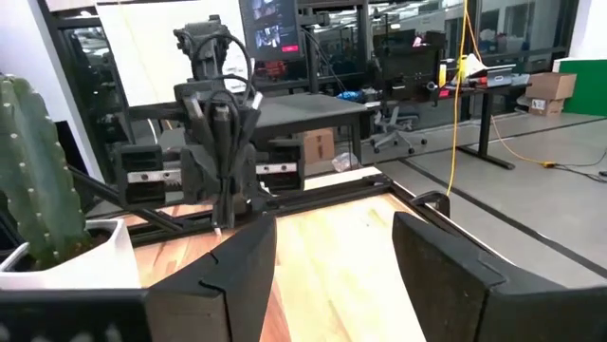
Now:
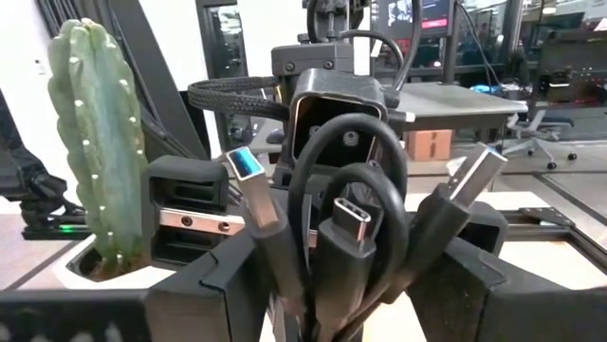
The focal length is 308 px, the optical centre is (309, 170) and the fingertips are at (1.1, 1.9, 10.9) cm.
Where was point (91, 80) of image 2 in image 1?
[20, 118]
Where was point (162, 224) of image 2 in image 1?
[130, 182]
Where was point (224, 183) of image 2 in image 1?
[160, 152]
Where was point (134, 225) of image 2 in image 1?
[63, 226]
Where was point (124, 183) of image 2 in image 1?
[52, 195]
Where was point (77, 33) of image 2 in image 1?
[6, 85]
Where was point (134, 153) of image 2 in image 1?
[61, 169]
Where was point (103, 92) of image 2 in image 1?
[29, 126]
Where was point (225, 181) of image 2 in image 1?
[160, 151]
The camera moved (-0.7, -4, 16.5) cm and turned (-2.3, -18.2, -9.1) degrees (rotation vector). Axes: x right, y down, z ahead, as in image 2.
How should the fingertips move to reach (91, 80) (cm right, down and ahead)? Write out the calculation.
In image 1: (20, 118)
Lens distortion: small
Without the rotation = (20, 118) rotated by (2.3, 18.2, 9.1) degrees = (173, 86)
Parallax in x = 173 - 91 = 82 px
Pixels from centre = 173 - 309 = -136 px
Depth = (focal length * move right - pixels from centre * move ahead) / parallax = (308 * (-0.7) - (-136) * 16.5) / 82 = (-215.6 - (-2244)) / 82 = 2028.4 / 82 = 24.7 cm
Right of the camera ≈ -17.8 cm
Down from the camera ≈ -7.3 cm
Offset = (right, down, depth) - fingertips = (-17.8, -7.3, 24.7) - (1.1, 1.9, 10.9) = (-18.9, -9.2, 13.8) cm
Between the fingers? no
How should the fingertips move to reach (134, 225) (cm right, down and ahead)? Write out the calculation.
In image 1: (63, 226)
Lens distortion: small
Without the rotation = (63, 226) rotated by (2.3, 18.2, 9.1) degrees = (191, 179)
Parallax in x = 191 - 134 = 57 px
Pixels from centre = 191 - 309 = -118 px
Depth = (focal length * move right - pixels from centre * move ahead) / parallax = (308 * (-0.7) - (-118) * 16.5) / 57 = (-215.6 - (-1947)) / 57 = 1731.4 / 57 = 30.4 cm
Right of the camera ≈ -17.5 cm
Down from the camera ≈ 5.5 cm
Offset = (right, down, depth) - fingertips = (-17.5, 5.5, 30.4) - (1.1, 1.9, 10.9) = (-18.6, 3.6, 19.5) cm
Between the fingers? no
